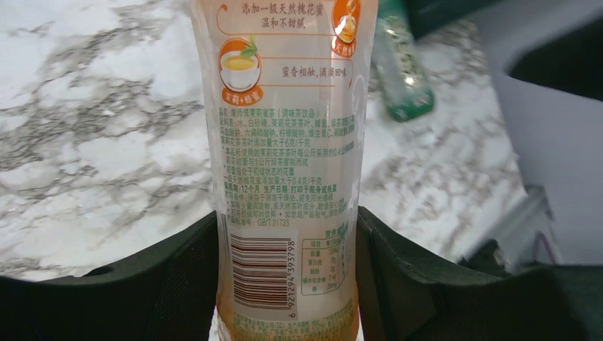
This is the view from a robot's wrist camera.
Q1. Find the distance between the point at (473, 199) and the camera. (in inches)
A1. 22.2 inches.

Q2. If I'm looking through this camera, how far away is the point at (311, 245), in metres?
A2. 0.101 metres.

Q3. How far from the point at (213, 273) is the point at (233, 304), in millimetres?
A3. 16 millimetres.

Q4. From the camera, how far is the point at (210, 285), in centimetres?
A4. 11.1 centimetres.

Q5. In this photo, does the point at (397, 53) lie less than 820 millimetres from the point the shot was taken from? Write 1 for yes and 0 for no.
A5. 1

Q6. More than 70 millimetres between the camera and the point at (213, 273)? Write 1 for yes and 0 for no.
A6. 1

